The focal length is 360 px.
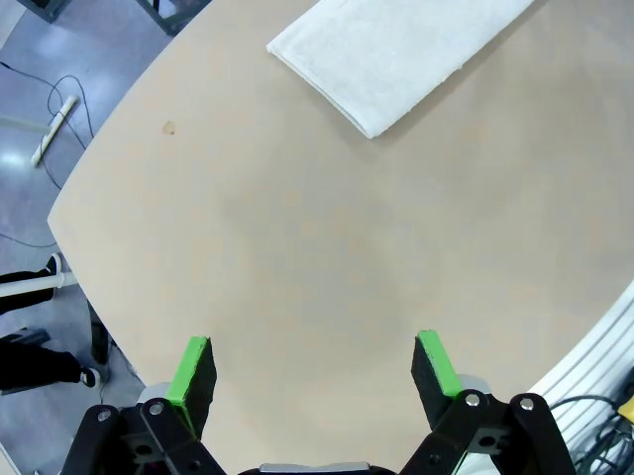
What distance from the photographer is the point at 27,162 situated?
1584mm

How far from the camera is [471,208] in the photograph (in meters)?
0.32

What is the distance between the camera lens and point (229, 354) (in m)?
0.38

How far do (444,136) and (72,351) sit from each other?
6.507 feet

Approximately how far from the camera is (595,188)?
29.1 cm

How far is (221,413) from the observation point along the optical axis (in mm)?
388

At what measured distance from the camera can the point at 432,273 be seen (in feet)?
1.09

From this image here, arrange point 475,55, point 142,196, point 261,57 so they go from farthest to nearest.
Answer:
point 142,196 → point 261,57 → point 475,55

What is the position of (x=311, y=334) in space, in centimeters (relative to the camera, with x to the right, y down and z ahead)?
(-0.4, 9.4, 36.1)

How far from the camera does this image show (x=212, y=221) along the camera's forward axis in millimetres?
382

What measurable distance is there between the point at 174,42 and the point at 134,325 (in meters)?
0.37

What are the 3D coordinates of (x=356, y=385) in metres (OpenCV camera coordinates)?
(0.042, 0.147, 0.353)

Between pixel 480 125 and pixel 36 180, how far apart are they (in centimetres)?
214.6

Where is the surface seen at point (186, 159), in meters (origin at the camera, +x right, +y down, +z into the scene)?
(-0.148, -0.096, 0.388)

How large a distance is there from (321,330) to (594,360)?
429mm

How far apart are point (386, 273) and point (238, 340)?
6.94 inches

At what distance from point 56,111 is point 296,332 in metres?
1.99

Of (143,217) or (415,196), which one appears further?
(143,217)

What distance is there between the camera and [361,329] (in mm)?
350

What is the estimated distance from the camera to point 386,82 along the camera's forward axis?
0.34 meters

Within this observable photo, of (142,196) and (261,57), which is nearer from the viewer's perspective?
(261,57)

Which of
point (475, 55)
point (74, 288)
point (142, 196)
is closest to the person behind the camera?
point (475, 55)

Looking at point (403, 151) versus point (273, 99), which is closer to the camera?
point (403, 151)
